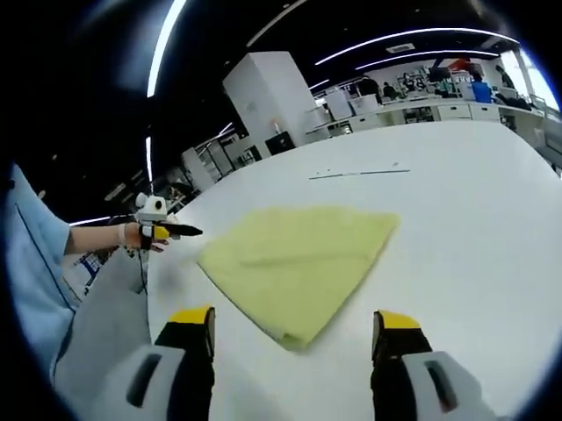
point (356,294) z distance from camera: 167 millimetres
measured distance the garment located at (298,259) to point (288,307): 77 millimetres
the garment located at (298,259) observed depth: 250 millimetres
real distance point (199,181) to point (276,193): 6200 millimetres
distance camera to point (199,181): 5742 millimetres
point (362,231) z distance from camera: 236 millimetres
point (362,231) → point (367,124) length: 2211 millimetres
